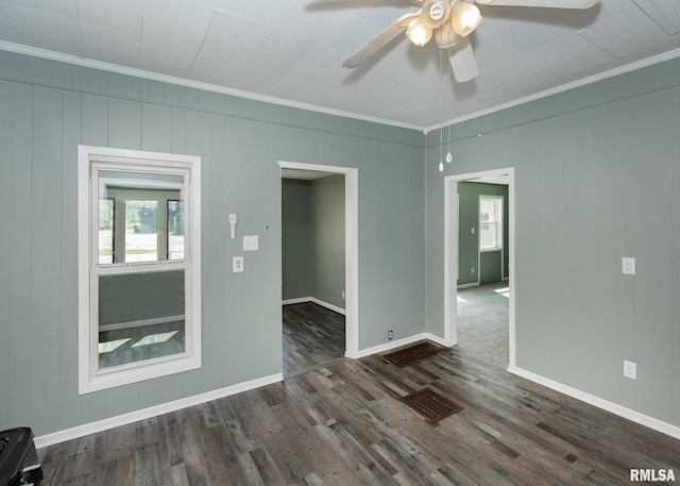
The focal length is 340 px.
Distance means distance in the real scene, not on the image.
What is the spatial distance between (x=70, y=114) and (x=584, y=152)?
4020 mm

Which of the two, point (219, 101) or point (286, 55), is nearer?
point (286, 55)

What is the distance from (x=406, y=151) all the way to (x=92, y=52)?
3.13 m

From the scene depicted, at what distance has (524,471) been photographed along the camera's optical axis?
2143 millimetres

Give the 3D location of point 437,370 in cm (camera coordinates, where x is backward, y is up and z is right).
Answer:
(-357, -132, 101)

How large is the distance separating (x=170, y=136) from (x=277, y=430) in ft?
8.04

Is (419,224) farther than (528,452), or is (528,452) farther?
(419,224)

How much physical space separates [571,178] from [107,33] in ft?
11.9

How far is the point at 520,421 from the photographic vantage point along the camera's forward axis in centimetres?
265

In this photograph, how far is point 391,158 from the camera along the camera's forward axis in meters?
4.11

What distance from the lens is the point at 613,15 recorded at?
1971 mm

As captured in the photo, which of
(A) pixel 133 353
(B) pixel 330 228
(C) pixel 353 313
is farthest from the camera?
(B) pixel 330 228

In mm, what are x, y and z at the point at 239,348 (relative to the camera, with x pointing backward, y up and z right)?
(-3154, -962, -918)

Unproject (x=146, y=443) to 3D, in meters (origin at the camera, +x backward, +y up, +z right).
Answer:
(-2.43, -1.41, -1.36)

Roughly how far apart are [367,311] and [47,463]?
288 centimetres

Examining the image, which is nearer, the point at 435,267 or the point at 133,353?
the point at 133,353

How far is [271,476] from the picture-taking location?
213cm

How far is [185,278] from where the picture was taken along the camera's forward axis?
2.96 metres

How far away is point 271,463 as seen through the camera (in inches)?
88.4

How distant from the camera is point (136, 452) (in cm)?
234

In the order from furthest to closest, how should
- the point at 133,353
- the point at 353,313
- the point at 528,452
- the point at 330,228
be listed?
the point at 330,228
the point at 353,313
the point at 133,353
the point at 528,452

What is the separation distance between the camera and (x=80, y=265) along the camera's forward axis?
98.2 inches

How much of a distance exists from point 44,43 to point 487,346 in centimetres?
492
